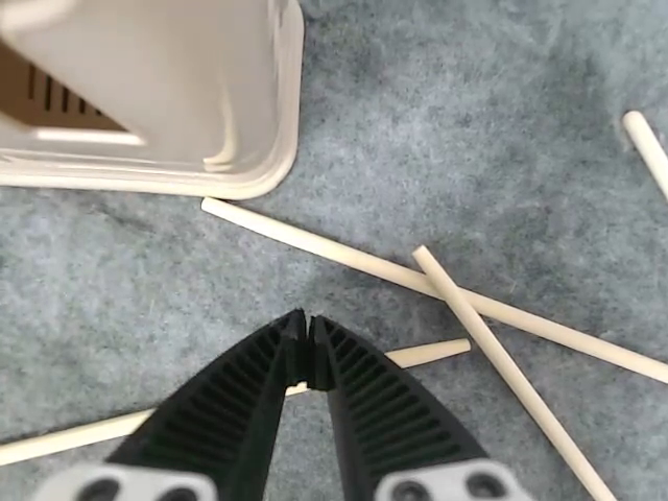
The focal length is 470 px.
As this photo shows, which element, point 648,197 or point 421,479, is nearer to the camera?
point 421,479

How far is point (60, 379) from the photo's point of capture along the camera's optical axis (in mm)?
140

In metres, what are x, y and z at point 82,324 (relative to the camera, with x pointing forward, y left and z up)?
(0.141, 0.073, -0.024)

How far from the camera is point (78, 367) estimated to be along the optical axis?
0.460ft

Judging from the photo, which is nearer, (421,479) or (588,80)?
(421,479)

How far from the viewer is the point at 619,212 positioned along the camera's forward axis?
15.0 cm

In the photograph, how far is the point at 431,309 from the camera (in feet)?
0.48

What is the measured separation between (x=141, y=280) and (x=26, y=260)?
0.112ft

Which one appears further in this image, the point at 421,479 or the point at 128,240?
the point at 128,240

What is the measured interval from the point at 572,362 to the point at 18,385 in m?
0.17

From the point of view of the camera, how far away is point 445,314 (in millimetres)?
145

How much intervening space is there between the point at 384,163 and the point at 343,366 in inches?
2.71

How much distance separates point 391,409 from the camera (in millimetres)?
92

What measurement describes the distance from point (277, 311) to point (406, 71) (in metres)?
0.09

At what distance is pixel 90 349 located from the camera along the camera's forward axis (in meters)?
0.14

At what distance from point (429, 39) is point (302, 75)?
0.04m

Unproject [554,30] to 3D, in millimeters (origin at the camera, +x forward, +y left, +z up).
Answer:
(153, -73, 69)

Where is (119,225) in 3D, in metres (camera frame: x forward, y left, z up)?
(0.143, 0.063, 0.006)

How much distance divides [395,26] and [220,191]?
2.99 inches

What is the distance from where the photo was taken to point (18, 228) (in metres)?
0.14

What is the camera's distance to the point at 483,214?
0.487 feet
